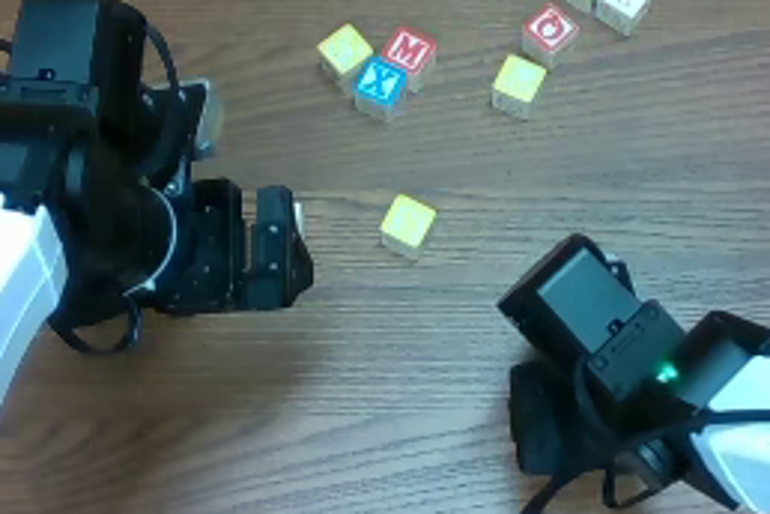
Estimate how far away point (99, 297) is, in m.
0.717
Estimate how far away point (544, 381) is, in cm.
79.8
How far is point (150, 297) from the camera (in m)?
0.704
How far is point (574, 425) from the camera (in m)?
0.767
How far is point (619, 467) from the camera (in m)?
0.799
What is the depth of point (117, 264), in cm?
65.6
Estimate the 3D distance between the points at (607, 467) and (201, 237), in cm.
27.6
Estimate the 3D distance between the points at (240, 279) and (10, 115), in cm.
18.4
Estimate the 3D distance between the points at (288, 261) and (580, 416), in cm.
18.5
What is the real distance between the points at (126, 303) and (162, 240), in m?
0.053
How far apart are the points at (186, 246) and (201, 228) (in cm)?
1.4
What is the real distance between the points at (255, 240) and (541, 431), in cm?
20.6
